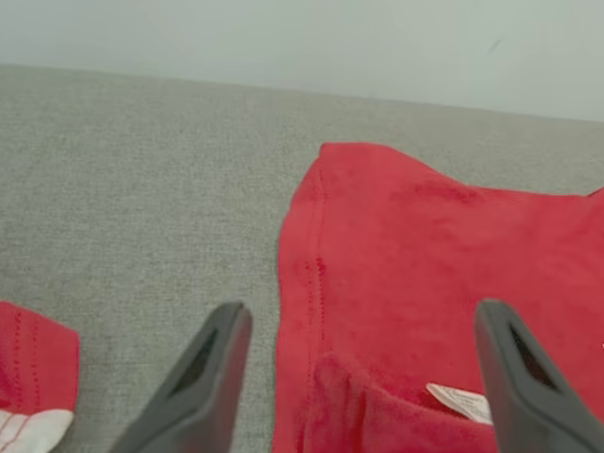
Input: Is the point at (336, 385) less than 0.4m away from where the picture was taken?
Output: Yes.
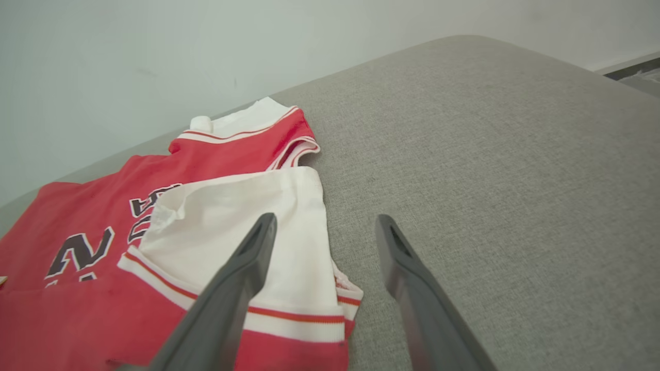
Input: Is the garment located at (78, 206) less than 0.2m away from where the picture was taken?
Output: No.
